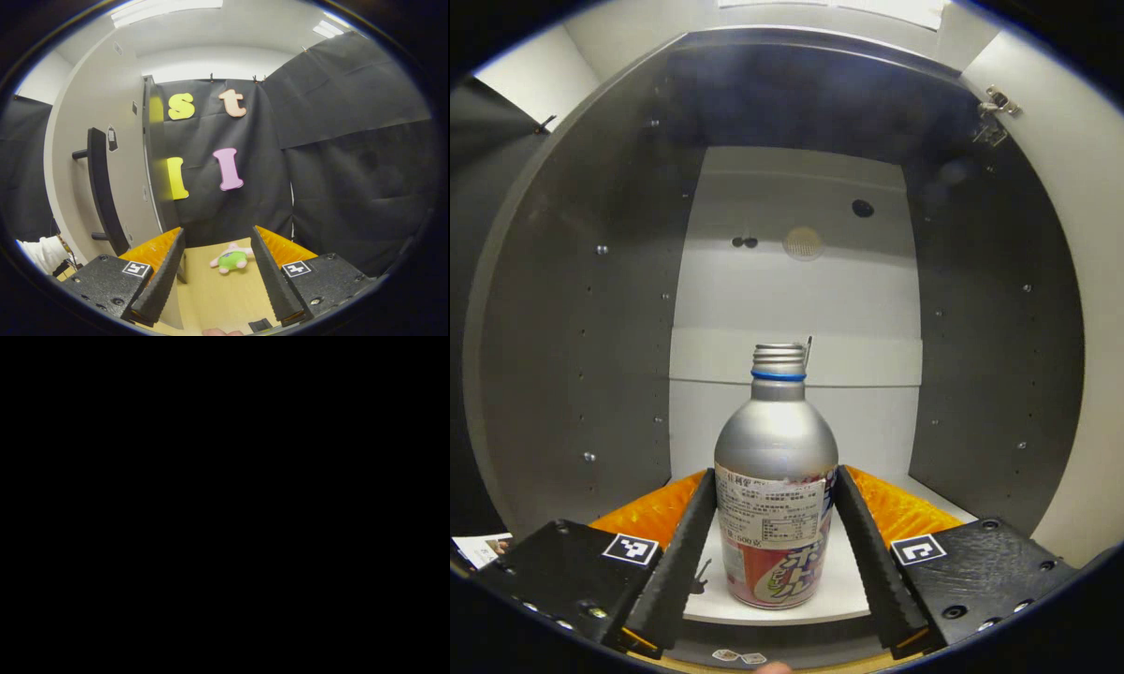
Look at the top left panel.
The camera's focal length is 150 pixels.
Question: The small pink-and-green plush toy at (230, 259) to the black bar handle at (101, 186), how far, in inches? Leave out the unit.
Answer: 24.6

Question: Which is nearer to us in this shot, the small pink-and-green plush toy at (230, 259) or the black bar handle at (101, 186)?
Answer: black bar handle

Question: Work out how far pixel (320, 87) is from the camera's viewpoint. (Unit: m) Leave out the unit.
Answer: 0.561

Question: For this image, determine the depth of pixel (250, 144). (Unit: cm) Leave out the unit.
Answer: 96.9

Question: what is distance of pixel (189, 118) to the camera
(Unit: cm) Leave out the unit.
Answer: 95.2

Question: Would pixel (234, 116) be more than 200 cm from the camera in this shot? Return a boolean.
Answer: False

